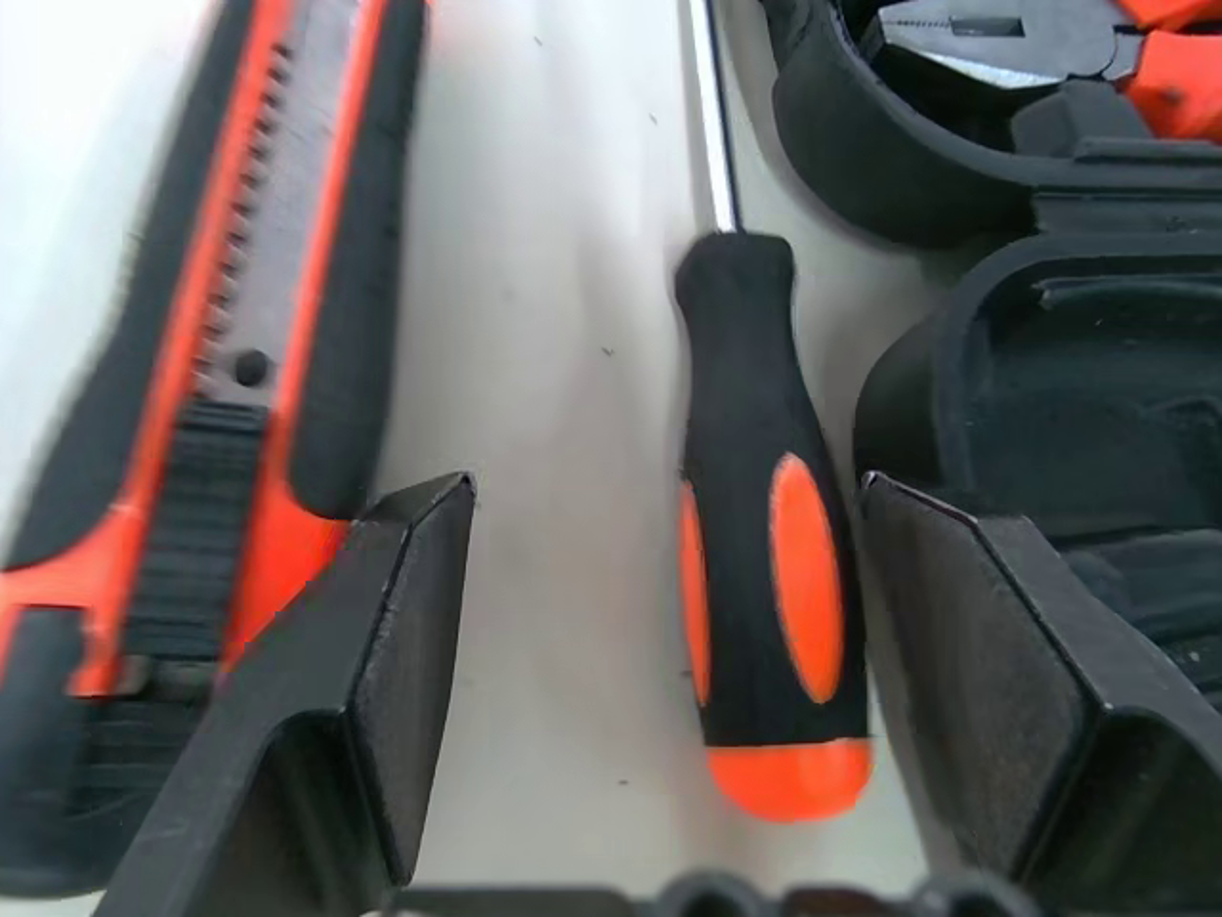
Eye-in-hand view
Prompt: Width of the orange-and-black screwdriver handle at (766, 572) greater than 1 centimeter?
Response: Yes.

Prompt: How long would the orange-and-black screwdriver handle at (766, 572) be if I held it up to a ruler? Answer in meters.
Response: 0.088

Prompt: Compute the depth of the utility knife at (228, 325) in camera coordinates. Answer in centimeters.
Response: 9.9

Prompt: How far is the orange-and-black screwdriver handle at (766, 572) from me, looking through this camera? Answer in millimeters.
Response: 100

